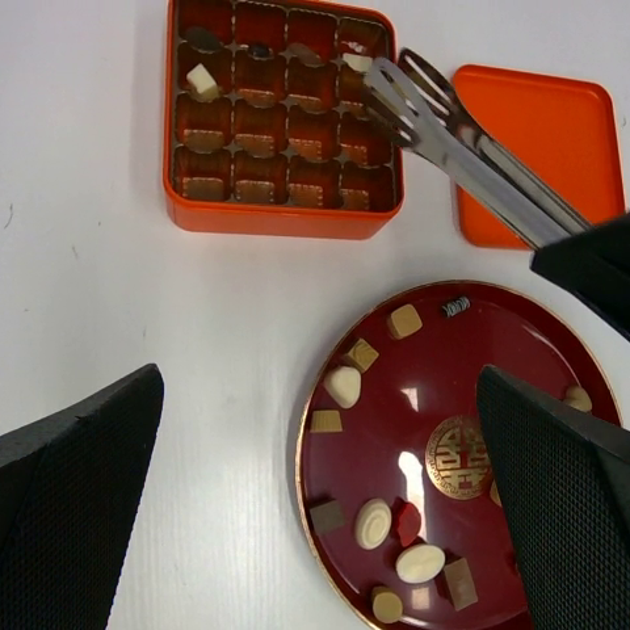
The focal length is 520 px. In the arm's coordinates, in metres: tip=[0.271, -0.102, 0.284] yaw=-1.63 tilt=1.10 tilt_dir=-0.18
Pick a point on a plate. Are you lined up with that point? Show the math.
Plate: pixel (389, 453)
Going straight down, the gripper lands at: (239, 410)
Gap right in the image ~ 0.123 m
Gap up in the image ~ -0.034 m
Image right, in the arm's axes = (cos(yaw), sin(yaw)) = (cos(-1.63), sin(-1.63)) = (-0.059, -0.998)
Image up, in the arm's axes = (-sin(yaw), cos(yaw)) = (0.998, -0.059)
Move = gap right * image right + gap up * image up = 0.123 * (-0.059, -0.998) + (-0.034) * (0.998, -0.059) = (-0.041, -0.121) m
Target = tip + move = (0.271, -0.102) + (-0.041, -0.121) = (0.230, -0.223) m
Length of the move = sqrt((-0.041)**2 + (-0.121)**2) = 0.128 m
Lined up (within 0.02 m)? 0.128 >= 0.02, so no
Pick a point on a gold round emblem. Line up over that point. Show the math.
Gold round emblem: pixel (456, 449)
Going straight down, the gripper lands at: (239, 410)
Gap right in the image ~ 0.184 m
Gap up in the image ~ -0.031 m
Image right, in the arm's axes = (cos(yaw), sin(yaw)) = (cos(-1.63), sin(-1.63)) = (-0.059, -0.998)
Image up, in the arm's axes = (-sin(yaw), cos(yaw)) = (0.998, -0.059)
Move = gap right * image right + gap up * image up = 0.184 * (-0.059, -0.998) + (-0.031) * (0.998, -0.059) = (-0.042, -0.182) m
Target = tip + move = (0.271, -0.102) + (-0.042, -0.182) = (0.229, -0.284) m
Length of the move = sqrt((-0.042)**2 + (-0.182)**2) = 0.187 m
Lined up before moving (within 0.02 m)? 0.187 >= 0.02, so no
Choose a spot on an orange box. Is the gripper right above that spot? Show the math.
Orange box: pixel (278, 156)
Going straight down, the gripper lands at: (239, 410)
Gap right in the image ~ 0.020 m
Gap up in the image ~ 0.198 m
Image right, in the arm's axes = (cos(yaw), sin(yaw)) = (cos(-1.63), sin(-1.63)) = (-0.059, -0.998)
Image up, in the arm's axes = (-sin(yaw), cos(yaw)) = (0.998, -0.059)
Move = gap right * image right + gap up * image up = 0.020 * (-0.059, -0.998) + 0.198 * (0.998, -0.059) = (0.196, -0.032) m
Target = tip + move = (0.271, -0.102) + (0.196, -0.032) = (0.467, -0.134) m
Length of the move = sqrt(0.196**2 + (-0.032)**2) = 0.199 m
Lined up (within 0.02 m)? 0.199 >= 0.02, so no
